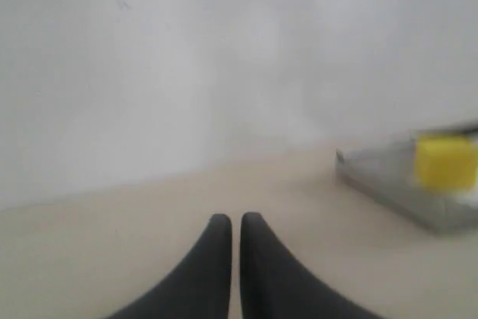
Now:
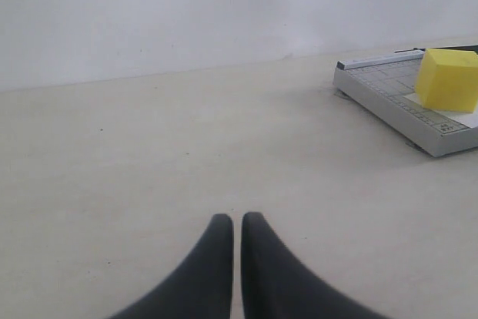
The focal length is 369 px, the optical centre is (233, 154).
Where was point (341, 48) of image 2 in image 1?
[340, 137]
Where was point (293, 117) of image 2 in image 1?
[301, 208]
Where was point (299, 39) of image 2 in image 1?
[299, 132]
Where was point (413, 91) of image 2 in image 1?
[412, 176]
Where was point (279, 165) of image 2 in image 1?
hidden
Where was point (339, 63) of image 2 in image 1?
[338, 153]
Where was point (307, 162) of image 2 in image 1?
[319, 255]
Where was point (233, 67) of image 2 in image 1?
[240, 163]
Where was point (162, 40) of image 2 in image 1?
[173, 146]
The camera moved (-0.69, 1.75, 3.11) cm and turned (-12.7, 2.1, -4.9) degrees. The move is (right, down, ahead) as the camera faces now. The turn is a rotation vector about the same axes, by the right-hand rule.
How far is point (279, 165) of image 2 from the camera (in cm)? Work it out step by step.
Match in image 1: hidden, so can't triangulate
Estimated depth: about 44.2 cm
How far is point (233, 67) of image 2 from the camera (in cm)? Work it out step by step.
Match in image 1: (240, 163)
Lens distortion: small
With the camera's turn undone = (240, 163) rotated by (12.7, -2.1, 4.9) degrees = (229, 80)
Shift in y = 80 - 67 = 13 px
Pixels from centre = 80 - 154 = -74 px
Depth = (focal length * move down - pixels from centre * move ahead) / shift = (369 * 1.75 - (-74) * 3.11) / 13 = (645.75 - (-230.14)) / 13 = 875.89 / 13 = 67.4 cm
